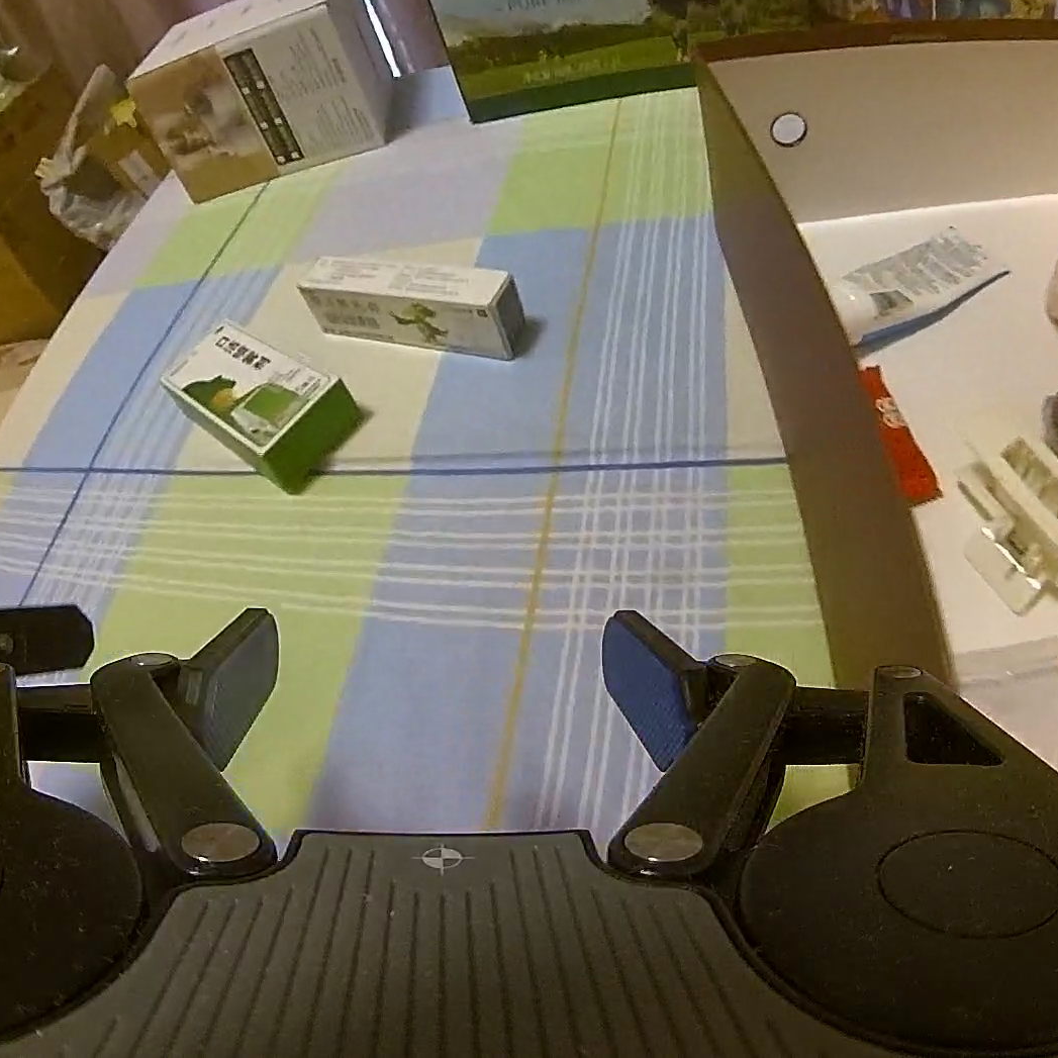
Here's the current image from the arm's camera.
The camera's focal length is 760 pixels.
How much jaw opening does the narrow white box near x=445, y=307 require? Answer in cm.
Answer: 4.4cm.
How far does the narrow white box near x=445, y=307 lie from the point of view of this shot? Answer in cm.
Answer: 36.7cm.
